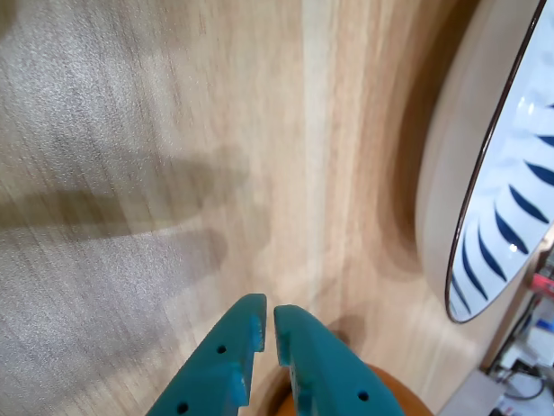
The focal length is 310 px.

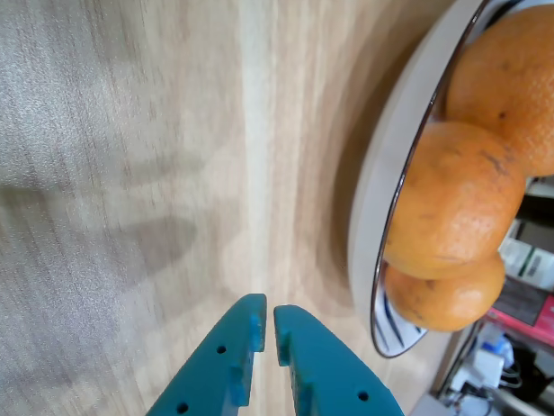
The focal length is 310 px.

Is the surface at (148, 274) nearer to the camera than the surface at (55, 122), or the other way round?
The surface at (55, 122)
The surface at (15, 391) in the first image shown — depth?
101 mm
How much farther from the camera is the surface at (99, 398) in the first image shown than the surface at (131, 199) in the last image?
23 mm
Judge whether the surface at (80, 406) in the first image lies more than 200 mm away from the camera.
No
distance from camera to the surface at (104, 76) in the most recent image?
87 mm
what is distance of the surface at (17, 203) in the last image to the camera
81 mm
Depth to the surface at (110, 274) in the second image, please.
103 mm
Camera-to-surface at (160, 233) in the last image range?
110 mm
